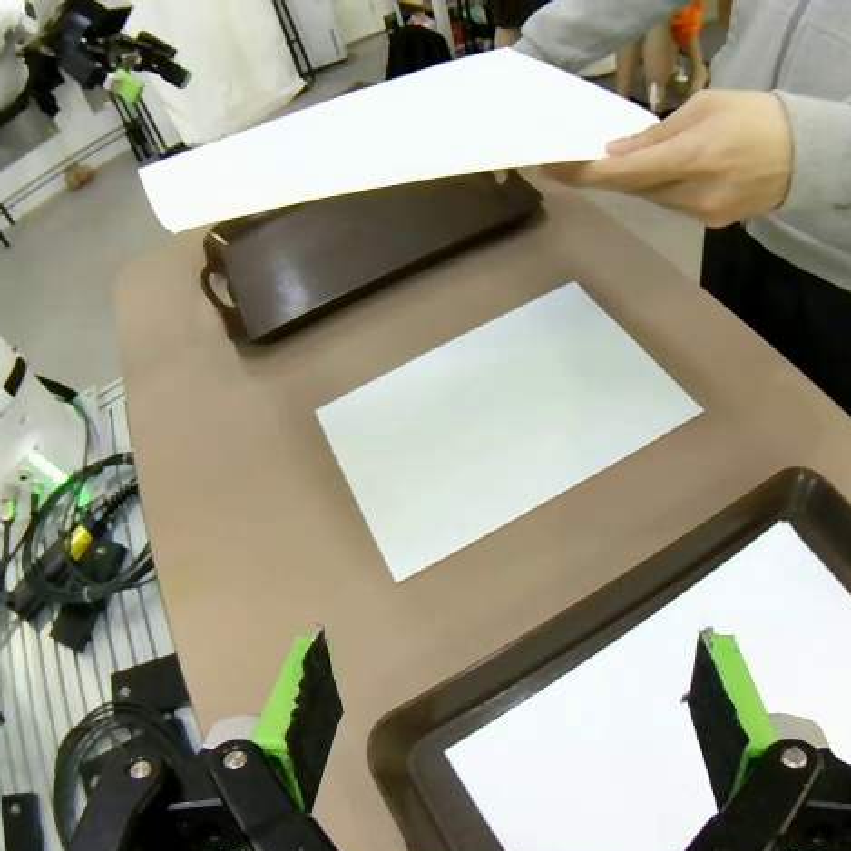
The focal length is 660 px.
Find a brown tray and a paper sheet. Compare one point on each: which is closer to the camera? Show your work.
Brown tray: pixel (441, 824), depth ≈ 38.4 cm
Paper sheet: pixel (541, 398), depth ≈ 58.2 cm
Compare the depths: 38.4 < 58.2
Closer to the camera: brown tray
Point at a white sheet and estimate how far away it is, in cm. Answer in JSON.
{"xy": [590, 772], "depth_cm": 39.2}
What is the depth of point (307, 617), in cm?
49.2
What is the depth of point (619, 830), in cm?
36.7
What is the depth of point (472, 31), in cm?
258.0
